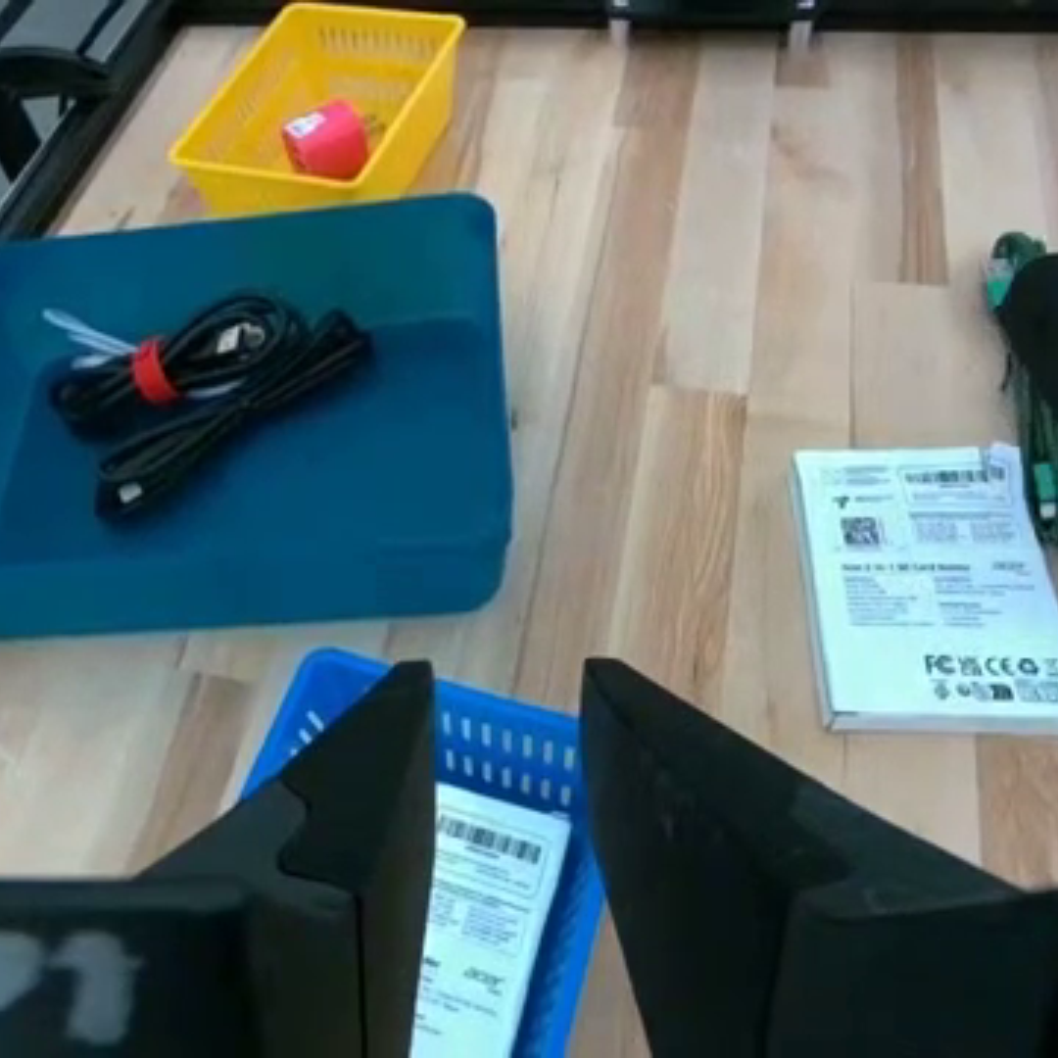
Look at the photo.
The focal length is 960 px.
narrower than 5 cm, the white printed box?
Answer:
Nope.
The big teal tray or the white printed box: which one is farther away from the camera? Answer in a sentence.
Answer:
It would be the big teal tray.
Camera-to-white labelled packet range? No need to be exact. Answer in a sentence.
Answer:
The depth is 29 cm.
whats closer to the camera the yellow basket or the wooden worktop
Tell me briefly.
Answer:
The wooden worktop, by the look of it.
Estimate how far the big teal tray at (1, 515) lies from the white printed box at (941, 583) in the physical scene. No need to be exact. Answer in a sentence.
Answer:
It's about 41 cm.
